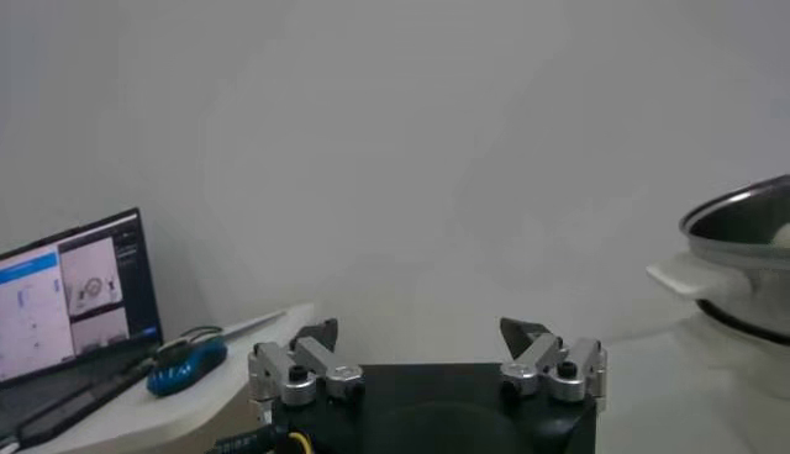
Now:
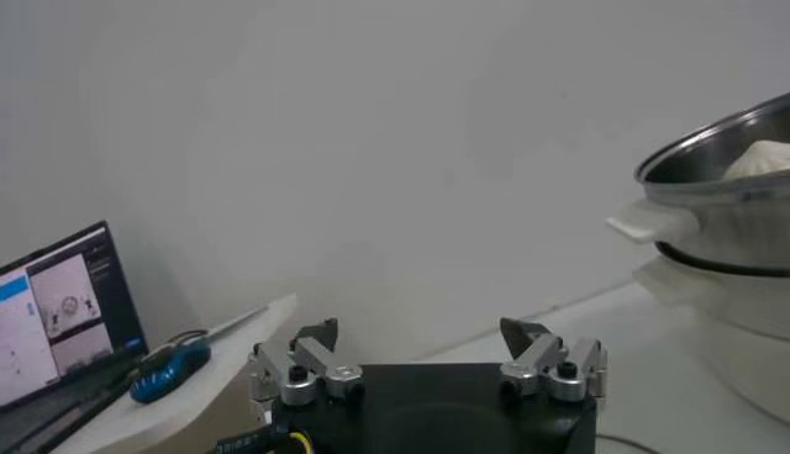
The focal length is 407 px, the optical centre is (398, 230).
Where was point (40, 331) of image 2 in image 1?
[62, 308]
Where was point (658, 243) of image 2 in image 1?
[699, 300]
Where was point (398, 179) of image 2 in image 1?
[429, 200]
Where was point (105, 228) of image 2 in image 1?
[137, 215]
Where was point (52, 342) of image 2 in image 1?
[72, 320]
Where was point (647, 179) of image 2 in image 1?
[692, 232]
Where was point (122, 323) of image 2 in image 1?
[141, 310]
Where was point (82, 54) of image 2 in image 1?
[139, 47]
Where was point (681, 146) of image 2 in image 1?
[732, 200]
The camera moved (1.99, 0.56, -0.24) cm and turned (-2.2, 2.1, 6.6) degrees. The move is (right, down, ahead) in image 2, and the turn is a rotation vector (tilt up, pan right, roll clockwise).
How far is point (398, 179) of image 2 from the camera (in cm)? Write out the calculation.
Match in image 1: (429, 200)
Lens distortion: small
Corrected for the turn = (429, 200) rotated by (2.2, -2.1, -6.6) degrees = (410, 182)
Disparity in x = 410 − 398 = 12 px
Pixels from centre = 410 − 398 = 12 px
Depth = (focal length × move right − pixels from centre × move ahead) ÷ disparity = (407 × 1.99 − 12 × (-0.24)) ÷ 12 = (809.93 − (-2.88)) ÷ 12 = 812.81 ÷ 12 = 67.7 cm
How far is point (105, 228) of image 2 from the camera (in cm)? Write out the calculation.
Match in image 1: (137, 215)
Lens distortion: small
Corrected for the turn = (137, 215) rotated by (2.2, -2.1, -6.6) degrees = (114, 231)
Disparity in x = 114 − 105 = 9 px, too small to triangulate
Estimated depth ≈ 68.2 cm
